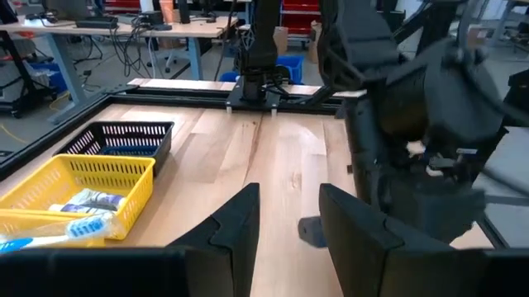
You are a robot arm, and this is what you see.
What distance is the yellow bin located at <118, 176> from the camera at? I need it in mm. Digits only. 400
What's the horizontal offset of the yellow bin located at <118, 176> from the tool tip in this view? I need it in mm. Digits only. Count left as positive. +234
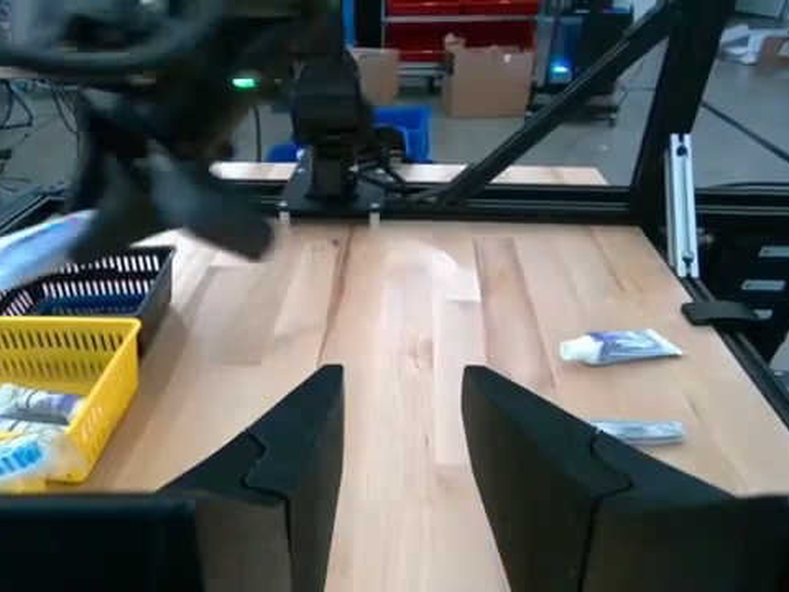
What distance is the toiletry located at <604, 347> from the camera at? I need it in mm. Digits only. 411
What's the horizontal offset of the toiletry located at <604, 347> from the tool tip in this view? I need it in mm. Digits only. Positive means left. -180
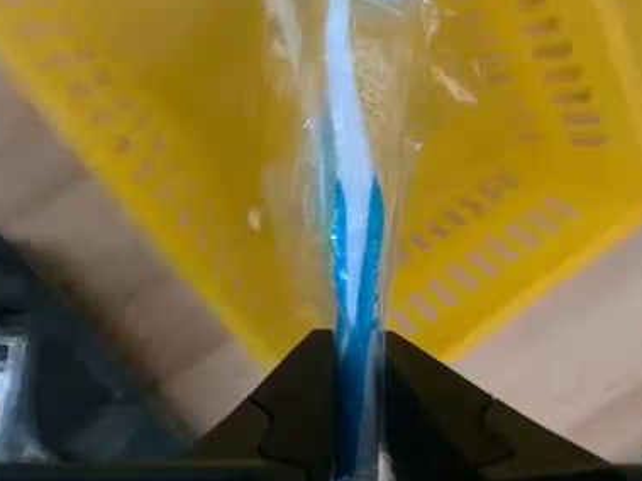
What distance is the yellow slotted plastic bin located at <126, 39> from the camera at? I need it in mm. Digits only. 146
What's the horizontal offset of the yellow slotted plastic bin located at <126, 39> from the tool tip in this view? I need it in mm. Digits only. Count left as positive. +59
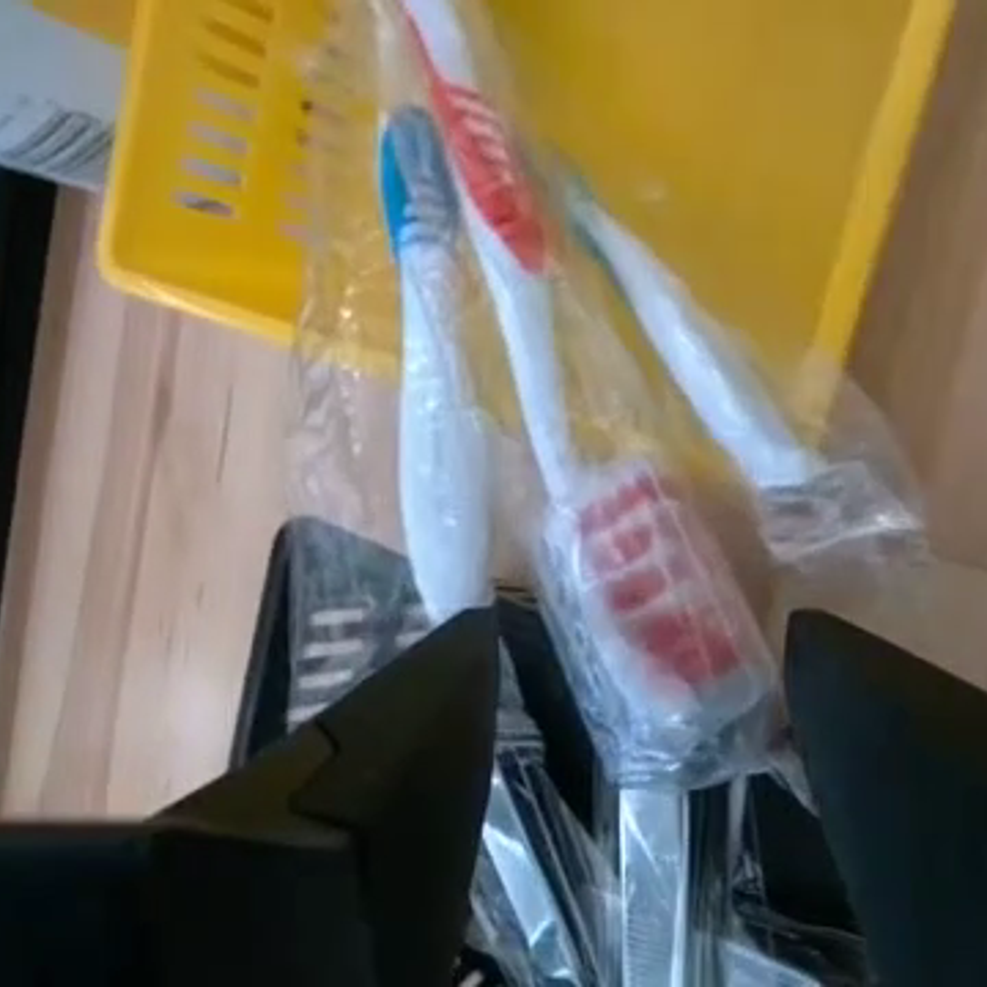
What distance is the small yellow slotted plastic bin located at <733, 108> from the camera at? I need it in mm. Digits only. 173
What's the horizontal offset of the small yellow slotted plastic bin from the tool tip in this view? I need it in mm. Digits only. Use signs: + is left. -22
